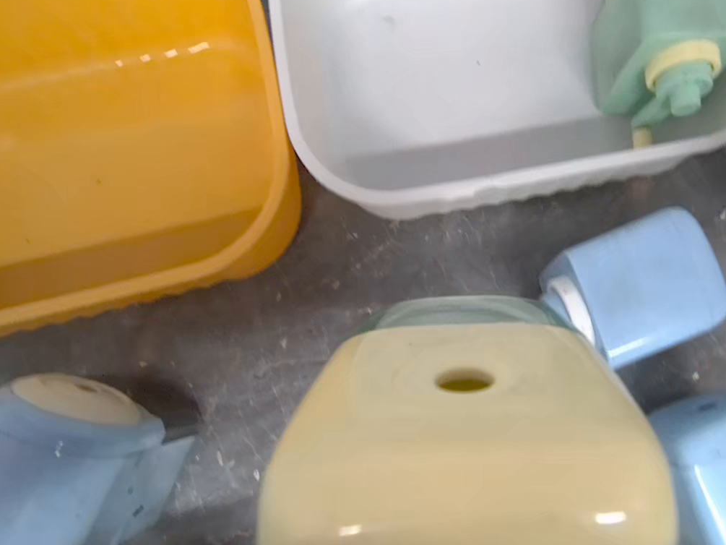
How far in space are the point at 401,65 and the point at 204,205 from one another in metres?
0.141

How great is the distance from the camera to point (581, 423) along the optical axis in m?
0.063

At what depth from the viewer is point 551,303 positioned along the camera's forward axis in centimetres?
20.8

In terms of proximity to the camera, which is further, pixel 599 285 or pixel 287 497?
pixel 599 285

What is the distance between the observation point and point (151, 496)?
25.8 cm

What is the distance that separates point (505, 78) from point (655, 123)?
9.3 cm

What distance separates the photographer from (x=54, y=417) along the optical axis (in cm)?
20.9

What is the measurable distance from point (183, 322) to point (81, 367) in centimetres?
5.7

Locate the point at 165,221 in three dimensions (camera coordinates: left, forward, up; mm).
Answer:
(108, 309, 27)

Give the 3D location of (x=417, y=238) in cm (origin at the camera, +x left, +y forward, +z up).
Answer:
(-3.4, 28.6, 1.9)

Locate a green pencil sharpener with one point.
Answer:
(464, 501)

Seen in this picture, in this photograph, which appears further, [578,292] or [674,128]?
[674,128]

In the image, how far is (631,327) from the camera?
0.605 feet

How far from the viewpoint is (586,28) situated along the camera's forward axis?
0.942ft

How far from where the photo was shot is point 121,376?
30.0 centimetres

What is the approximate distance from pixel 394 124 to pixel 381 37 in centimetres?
5.4

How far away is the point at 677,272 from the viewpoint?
185 millimetres

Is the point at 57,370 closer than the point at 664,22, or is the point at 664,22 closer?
the point at 664,22
